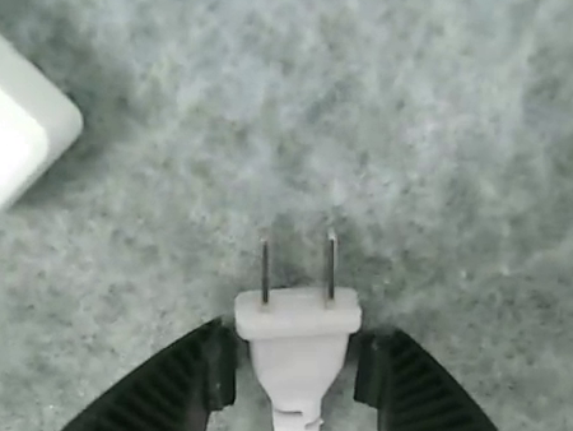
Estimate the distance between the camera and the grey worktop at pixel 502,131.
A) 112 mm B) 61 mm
A
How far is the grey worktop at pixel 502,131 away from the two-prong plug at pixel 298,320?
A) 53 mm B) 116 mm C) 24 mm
A
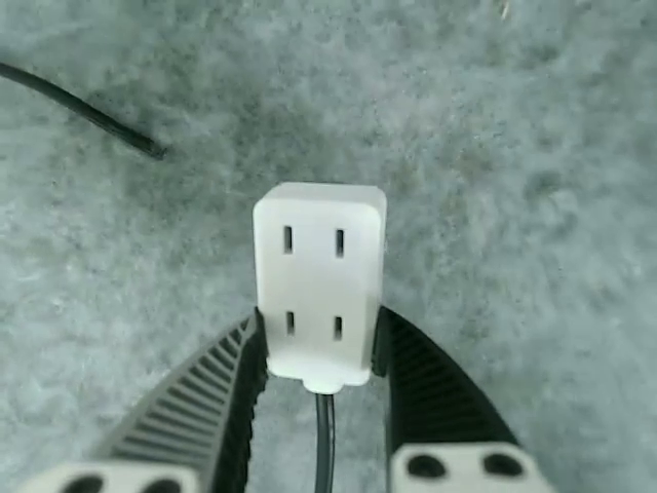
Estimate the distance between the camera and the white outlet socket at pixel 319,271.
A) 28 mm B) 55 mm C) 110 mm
C
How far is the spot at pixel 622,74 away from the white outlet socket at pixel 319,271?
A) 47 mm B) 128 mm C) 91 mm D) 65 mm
C
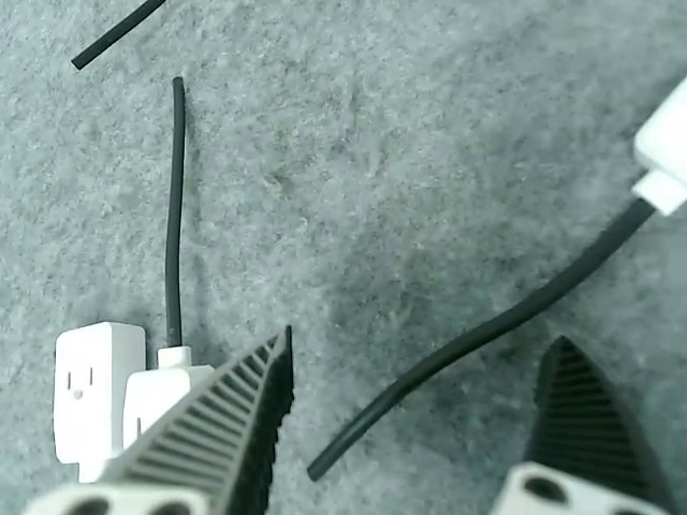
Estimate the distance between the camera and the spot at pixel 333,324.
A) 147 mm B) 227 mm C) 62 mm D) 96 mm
A
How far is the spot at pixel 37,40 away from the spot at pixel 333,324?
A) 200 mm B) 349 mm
A
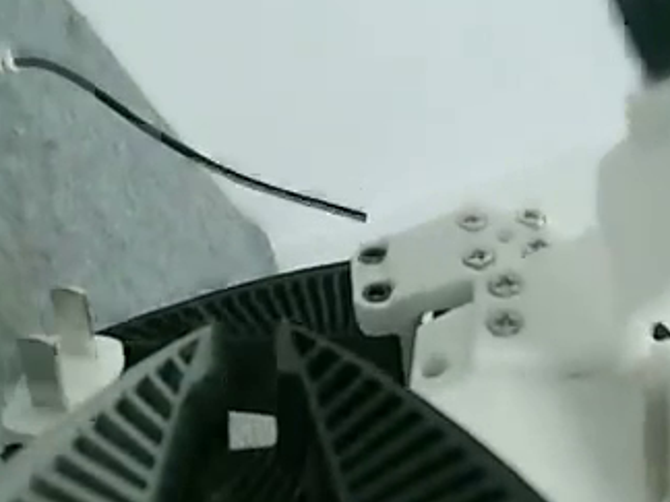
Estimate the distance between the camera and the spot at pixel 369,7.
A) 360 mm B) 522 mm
B
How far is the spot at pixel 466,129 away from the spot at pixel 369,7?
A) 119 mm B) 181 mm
A
